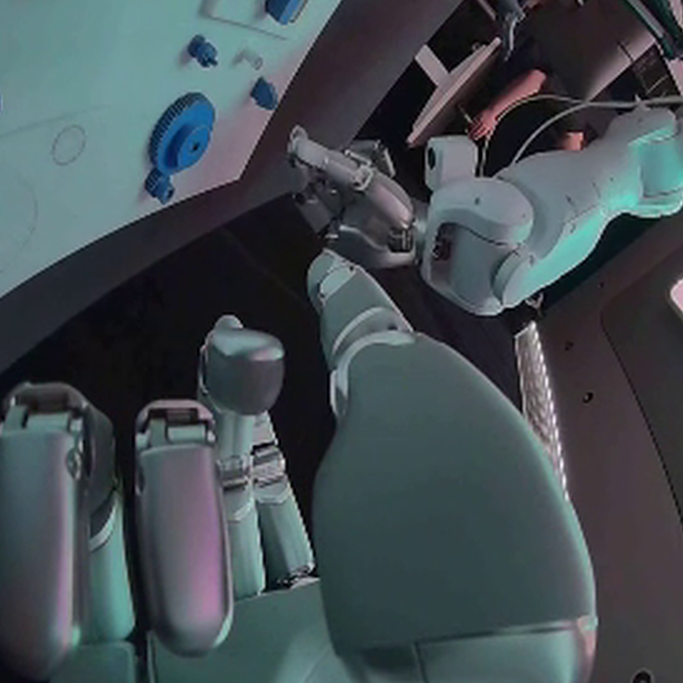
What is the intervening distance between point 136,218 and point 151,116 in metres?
0.09

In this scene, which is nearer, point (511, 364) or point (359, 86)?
point (359, 86)

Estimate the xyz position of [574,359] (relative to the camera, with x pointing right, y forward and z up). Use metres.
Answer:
(1.560, 1.972, -0.056)

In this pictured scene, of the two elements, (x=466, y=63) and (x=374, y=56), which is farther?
(x=466, y=63)

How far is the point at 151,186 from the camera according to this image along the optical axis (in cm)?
24.5

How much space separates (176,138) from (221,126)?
0.08m

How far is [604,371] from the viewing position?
168.4 cm

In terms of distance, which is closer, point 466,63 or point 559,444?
point 466,63

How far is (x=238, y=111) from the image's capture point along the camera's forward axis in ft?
0.97

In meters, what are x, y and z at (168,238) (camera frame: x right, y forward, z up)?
(-0.198, 0.357, 0.100)

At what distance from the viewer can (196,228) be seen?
406 mm

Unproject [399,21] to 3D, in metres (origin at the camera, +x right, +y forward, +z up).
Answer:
(0.090, 0.424, 0.383)

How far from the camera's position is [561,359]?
6.837ft

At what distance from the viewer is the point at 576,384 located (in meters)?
1.82

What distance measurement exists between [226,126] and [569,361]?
7.802ft

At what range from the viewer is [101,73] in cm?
13.6

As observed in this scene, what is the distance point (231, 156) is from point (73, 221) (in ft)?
0.65

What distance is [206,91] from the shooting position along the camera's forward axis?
0.768 ft

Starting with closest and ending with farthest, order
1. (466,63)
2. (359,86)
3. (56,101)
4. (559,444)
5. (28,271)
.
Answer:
(56,101), (28,271), (359,86), (466,63), (559,444)

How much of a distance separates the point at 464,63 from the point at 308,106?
132.6 centimetres

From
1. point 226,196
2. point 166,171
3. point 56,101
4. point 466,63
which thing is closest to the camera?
point 56,101

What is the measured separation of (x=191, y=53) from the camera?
187 mm

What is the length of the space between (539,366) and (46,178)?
8.658ft
